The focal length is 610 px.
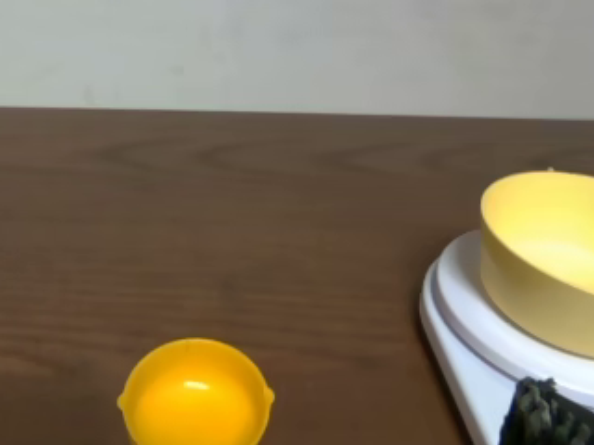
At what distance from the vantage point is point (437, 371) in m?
0.34

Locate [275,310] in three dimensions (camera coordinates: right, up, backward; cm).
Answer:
(-1.4, -5.3, -36.3)

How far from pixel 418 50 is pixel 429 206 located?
0.677ft

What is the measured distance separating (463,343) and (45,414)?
8.40 inches

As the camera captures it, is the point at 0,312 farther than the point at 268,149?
No

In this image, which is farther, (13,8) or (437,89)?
(437,89)

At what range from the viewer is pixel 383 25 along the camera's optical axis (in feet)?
1.96

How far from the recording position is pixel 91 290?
35.5 cm

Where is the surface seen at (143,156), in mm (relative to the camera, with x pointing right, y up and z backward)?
(-132, 57, -507)

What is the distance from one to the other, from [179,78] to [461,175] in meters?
0.28

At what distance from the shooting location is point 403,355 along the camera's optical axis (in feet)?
1.13

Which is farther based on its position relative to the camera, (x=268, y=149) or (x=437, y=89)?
(x=437, y=89)

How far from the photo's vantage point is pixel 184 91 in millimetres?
591

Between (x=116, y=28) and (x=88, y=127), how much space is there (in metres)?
0.10

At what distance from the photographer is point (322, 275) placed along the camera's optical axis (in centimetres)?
39.7

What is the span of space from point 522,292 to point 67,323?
0.24m

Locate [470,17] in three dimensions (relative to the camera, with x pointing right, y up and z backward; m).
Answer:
(0.167, 0.201, -0.612)

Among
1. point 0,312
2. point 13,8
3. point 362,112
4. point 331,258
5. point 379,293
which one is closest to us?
point 0,312

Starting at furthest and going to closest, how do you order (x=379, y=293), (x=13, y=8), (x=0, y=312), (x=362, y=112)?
1. (x=362, y=112)
2. (x=13, y=8)
3. (x=379, y=293)
4. (x=0, y=312)

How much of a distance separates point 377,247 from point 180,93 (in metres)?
0.28

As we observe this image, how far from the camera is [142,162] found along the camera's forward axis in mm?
500

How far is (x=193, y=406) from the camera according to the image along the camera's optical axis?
11.22 inches

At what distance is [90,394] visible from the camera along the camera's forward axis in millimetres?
291
